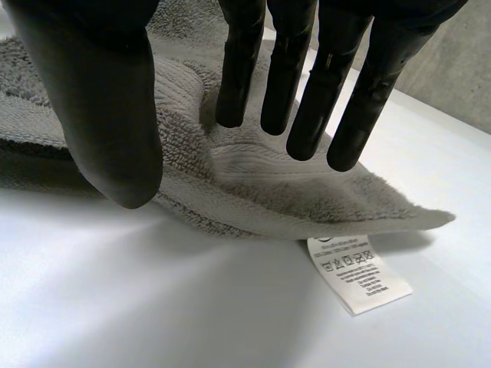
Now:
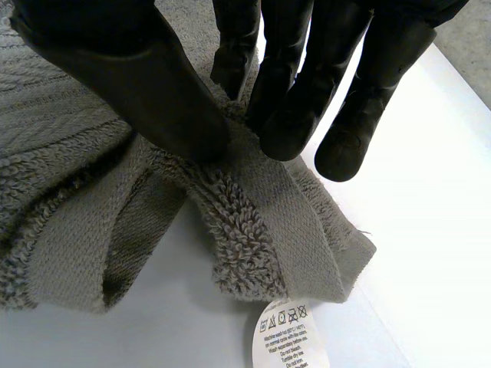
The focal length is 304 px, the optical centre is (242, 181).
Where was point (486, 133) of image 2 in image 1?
out of view
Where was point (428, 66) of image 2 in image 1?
[481, 145]
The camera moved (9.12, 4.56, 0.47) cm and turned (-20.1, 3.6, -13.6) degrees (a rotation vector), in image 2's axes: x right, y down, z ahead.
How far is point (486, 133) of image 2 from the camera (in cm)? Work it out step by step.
In image 1: out of view, so can't triangulate
Depth by eye ≈ 45.9 cm
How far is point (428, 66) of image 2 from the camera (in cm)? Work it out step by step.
In image 1: (481, 145)
Lens distortion: small
Corrected for the turn = (481, 145) rotated by (20.1, -3.6, 13.6) degrees = (482, 93)
Disparity in x = 482 - 428 = 54 px
Pixels from centre = 482 - 242 = 240 px
Depth = (focal length * move right - pixels from centre * move ahead) / disparity = (304 * 9.12 - 240 * 0.47) / 54 = (2772.48 - 112.8) / 54 = 2659.68 / 54 = 49.3 cm
